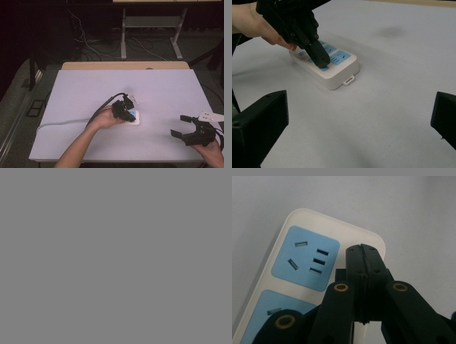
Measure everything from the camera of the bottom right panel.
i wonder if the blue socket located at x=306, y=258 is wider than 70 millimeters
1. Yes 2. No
2
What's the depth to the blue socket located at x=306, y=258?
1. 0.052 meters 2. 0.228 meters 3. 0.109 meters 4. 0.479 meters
3
